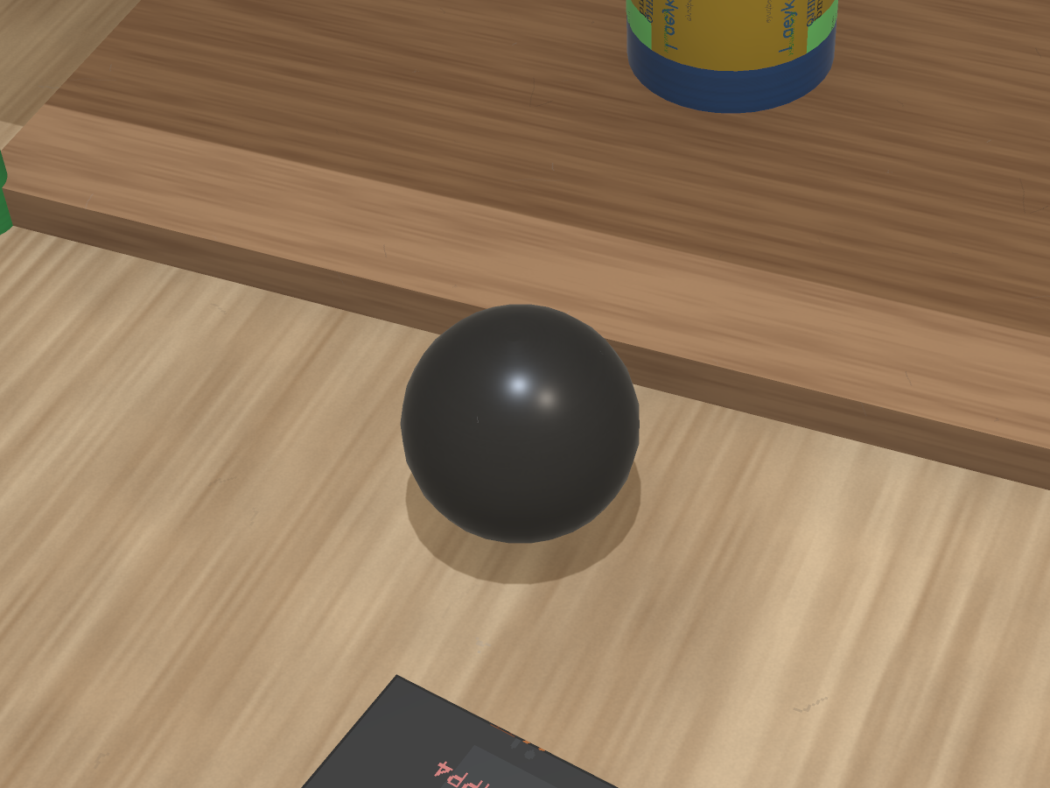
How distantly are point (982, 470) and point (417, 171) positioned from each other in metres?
0.180

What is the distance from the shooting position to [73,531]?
505 millimetres

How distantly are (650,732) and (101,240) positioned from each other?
227 mm

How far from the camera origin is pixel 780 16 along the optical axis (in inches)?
22.29

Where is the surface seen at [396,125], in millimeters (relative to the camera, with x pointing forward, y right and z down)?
(591, -37, -78)

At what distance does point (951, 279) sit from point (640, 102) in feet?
0.371

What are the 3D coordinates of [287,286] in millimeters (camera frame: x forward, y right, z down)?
(560, -65, -29)

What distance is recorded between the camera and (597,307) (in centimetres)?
53.2

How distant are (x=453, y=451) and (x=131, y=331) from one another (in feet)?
0.443

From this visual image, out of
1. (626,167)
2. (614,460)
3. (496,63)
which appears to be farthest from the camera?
(496,63)

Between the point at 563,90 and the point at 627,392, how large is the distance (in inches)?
6.11

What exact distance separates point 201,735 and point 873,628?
0.156m

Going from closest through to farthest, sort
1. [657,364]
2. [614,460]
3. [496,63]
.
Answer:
[614,460]
[657,364]
[496,63]

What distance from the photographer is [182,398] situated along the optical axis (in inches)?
21.10

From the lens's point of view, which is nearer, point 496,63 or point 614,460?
point 614,460

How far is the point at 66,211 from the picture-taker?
1.888 feet

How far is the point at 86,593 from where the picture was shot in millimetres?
491

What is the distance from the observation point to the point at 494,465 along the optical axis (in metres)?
0.457

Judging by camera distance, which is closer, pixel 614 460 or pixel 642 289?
pixel 614 460

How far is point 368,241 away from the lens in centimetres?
55.6

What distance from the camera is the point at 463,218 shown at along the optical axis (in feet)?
1.839

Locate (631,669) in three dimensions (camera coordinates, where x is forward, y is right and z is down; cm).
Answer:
(46.6, 2.4, 6.3)

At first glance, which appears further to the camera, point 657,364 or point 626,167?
point 626,167
